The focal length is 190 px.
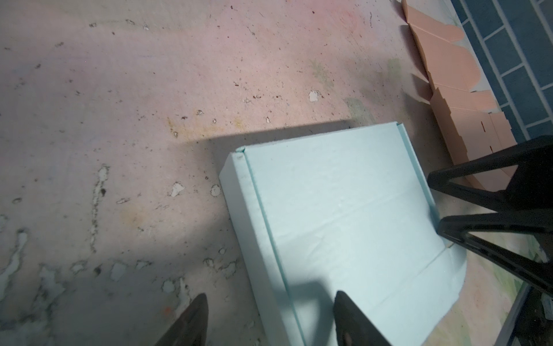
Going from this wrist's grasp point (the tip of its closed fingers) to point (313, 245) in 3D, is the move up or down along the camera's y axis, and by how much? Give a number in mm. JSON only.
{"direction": "up", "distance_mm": 23}

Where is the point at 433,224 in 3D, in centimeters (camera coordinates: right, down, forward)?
(13.0, 2.6, 15.3)

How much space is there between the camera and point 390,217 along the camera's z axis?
0.438 ft

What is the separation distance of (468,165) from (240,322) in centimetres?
22.2

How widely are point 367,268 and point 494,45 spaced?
27.93 inches

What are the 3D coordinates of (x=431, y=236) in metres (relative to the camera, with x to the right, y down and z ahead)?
(0.125, 0.033, 0.148)

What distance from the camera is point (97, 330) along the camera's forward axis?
9.2cm

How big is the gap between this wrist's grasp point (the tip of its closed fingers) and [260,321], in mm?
39

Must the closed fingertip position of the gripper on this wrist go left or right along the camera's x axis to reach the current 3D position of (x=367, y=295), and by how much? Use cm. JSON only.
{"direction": "right", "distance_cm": 5.6}

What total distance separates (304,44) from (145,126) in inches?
6.82

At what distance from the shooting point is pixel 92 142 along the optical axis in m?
0.108

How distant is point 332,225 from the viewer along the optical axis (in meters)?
0.110

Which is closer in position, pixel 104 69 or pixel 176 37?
pixel 104 69

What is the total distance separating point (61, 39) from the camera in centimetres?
11.4

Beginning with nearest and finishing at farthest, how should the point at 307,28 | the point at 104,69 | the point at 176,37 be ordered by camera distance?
the point at 104,69 < the point at 176,37 < the point at 307,28

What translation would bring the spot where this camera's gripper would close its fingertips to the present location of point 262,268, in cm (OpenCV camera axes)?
(-0.3, -1.5, 0.0)

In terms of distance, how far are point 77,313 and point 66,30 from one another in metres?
0.148

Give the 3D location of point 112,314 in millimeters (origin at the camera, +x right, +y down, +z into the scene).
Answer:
(-77, 58, 96)

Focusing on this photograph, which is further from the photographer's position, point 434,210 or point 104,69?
point 434,210

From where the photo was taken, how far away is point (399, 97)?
25.8cm

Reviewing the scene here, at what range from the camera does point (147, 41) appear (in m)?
0.134

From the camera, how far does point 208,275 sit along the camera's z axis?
11.6 centimetres

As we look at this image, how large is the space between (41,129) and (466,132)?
0.499 m

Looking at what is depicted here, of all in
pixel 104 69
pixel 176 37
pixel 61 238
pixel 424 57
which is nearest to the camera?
pixel 61 238

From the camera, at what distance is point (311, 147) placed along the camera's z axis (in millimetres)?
118

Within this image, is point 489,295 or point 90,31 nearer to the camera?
point 90,31

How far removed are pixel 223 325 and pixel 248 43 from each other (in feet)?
0.662
